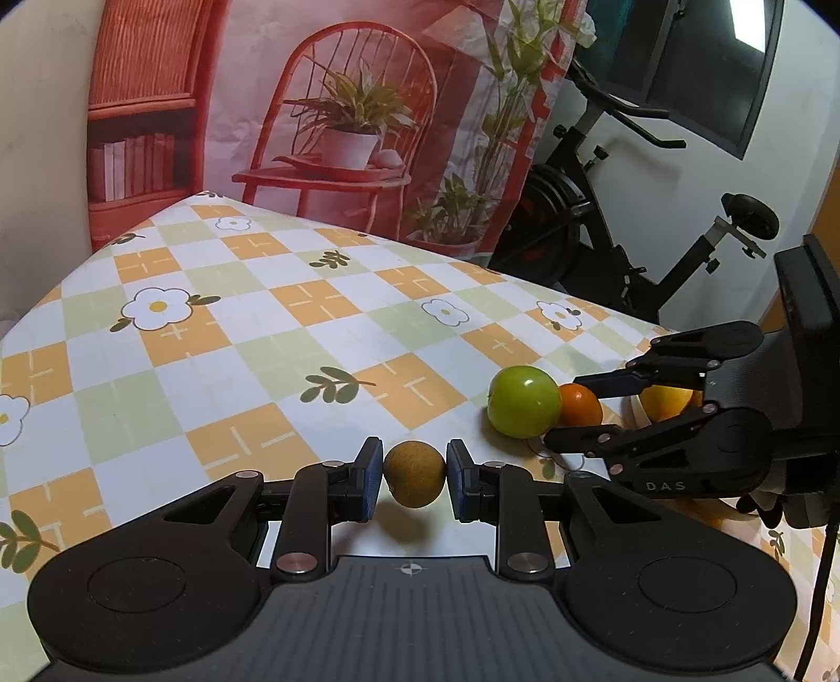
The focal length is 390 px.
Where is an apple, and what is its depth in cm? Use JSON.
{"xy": [524, 402], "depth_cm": 21.7}
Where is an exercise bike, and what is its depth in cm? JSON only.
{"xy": [599, 223], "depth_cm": 115.4}
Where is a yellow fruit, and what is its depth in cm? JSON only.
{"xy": [667, 402], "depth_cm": 26.3}
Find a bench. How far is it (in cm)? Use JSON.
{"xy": [221, 336], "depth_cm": 23.6}
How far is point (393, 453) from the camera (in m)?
0.15
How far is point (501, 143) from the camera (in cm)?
102.4
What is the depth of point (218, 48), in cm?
42.3
